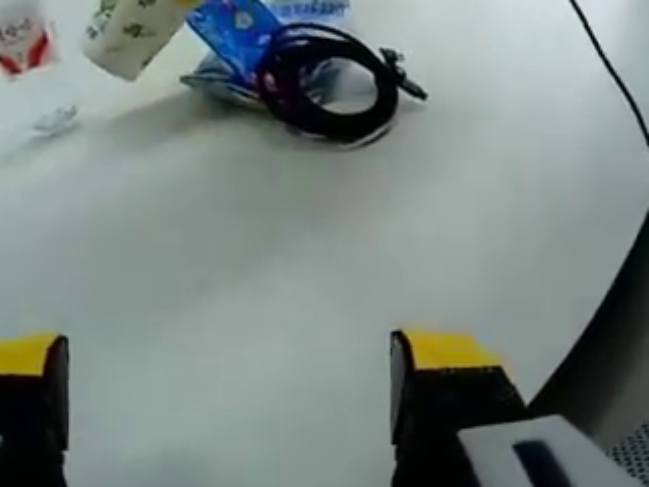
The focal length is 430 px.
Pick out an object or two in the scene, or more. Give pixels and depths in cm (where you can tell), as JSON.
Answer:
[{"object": "coiled black cable", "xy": [330, 85]}, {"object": "cup", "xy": [130, 17], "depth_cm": 22.7}, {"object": "blue packet", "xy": [233, 25], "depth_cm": 31.6}, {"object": "clear plastic bottle", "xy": [51, 122]}, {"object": "clear water bottle", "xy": [15, 1]}, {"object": "thin black cord", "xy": [581, 19]}]

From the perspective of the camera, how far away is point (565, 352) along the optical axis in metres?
0.193

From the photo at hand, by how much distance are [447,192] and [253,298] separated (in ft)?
0.448

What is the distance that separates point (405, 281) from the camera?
22.2cm

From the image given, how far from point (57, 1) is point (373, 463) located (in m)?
0.788

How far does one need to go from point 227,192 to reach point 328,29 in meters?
0.167

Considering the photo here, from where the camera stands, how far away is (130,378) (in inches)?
7.03

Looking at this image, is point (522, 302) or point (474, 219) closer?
point (522, 302)

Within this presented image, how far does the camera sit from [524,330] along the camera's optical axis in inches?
7.98

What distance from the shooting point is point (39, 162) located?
270 millimetres

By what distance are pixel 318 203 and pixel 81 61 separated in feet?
1.091

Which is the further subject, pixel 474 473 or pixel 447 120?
pixel 447 120

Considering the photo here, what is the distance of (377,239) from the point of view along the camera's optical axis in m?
0.239

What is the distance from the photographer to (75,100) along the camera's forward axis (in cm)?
32.6

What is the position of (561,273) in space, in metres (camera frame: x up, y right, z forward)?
(-0.025, 0.139, 0.223)

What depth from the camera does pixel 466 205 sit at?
0.257 meters

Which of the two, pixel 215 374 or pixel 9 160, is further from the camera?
pixel 9 160

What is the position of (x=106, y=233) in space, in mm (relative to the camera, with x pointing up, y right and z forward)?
(2, -129, 232)
